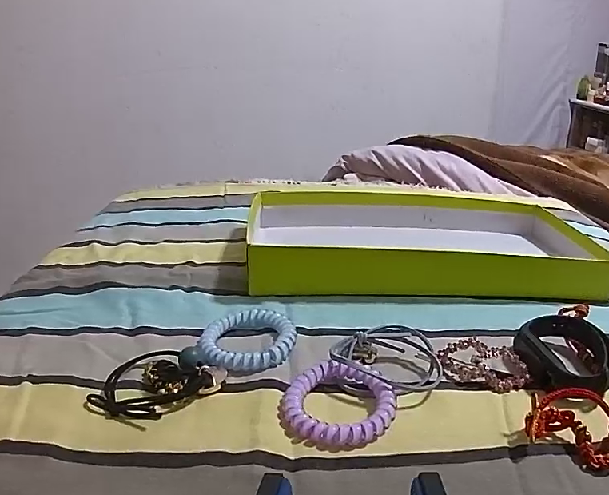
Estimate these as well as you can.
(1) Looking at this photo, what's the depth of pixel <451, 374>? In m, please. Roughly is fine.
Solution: 0.24 m
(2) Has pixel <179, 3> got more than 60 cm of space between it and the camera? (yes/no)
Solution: Yes
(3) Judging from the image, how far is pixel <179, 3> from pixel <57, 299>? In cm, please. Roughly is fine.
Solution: 121 cm
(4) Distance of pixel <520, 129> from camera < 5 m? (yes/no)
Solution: Yes
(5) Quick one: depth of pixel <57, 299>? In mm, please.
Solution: 318 mm
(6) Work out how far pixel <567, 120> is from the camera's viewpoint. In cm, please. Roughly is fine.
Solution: 235 cm
